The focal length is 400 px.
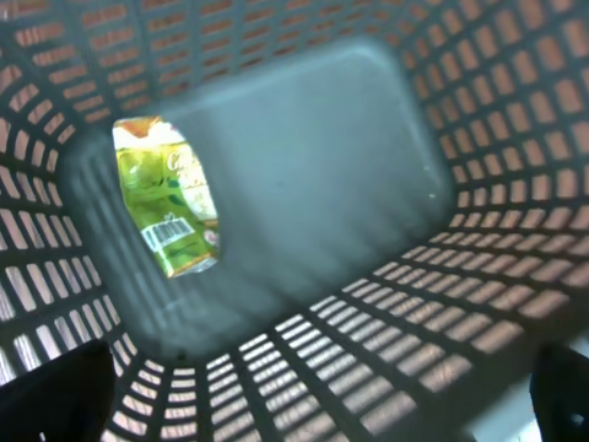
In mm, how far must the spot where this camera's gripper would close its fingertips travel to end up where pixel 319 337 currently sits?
222

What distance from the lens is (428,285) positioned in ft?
1.01

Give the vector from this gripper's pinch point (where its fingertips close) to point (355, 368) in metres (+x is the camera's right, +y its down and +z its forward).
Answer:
(0.033, 0.056, 0.144)

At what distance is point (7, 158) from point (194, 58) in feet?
0.50

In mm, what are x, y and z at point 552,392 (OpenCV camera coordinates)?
(52, 34, 76)

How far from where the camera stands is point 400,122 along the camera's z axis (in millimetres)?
435

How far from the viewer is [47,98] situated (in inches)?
11.05

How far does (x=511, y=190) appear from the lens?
358 mm

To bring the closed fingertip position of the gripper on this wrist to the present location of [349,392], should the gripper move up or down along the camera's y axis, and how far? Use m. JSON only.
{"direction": "down", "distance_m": 0.061}

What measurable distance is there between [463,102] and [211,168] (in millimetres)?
249

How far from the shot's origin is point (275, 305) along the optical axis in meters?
0.39

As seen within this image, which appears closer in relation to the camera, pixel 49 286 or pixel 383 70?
pixel 49 286

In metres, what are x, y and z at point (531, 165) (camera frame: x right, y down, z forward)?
(0.207, -0.049, 0.334)

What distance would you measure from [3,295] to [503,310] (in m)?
0.27

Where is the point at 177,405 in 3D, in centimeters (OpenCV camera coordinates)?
(-8.1, 12.9, 28.1)

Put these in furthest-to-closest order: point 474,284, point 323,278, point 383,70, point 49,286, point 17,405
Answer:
point 383,70, point 323,278, point 474,284, point 49,286, point 17,405

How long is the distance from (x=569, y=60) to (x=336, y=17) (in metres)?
0.20

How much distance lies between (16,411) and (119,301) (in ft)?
0.98

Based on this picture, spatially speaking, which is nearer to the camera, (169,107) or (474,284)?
(474,284)

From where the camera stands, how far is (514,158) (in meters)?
0.35

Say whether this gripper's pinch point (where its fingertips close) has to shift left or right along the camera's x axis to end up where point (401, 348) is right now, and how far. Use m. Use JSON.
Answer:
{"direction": "right", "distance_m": 0.062}

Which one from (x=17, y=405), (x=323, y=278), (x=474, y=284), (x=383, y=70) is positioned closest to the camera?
(x=17, y=405)

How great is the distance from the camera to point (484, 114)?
35.8 centimetres

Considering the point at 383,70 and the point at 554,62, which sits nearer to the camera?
the point at 554,62

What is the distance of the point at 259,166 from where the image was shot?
0.39 metres

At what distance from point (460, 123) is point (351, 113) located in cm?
11.1

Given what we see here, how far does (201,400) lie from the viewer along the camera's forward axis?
28.5cm
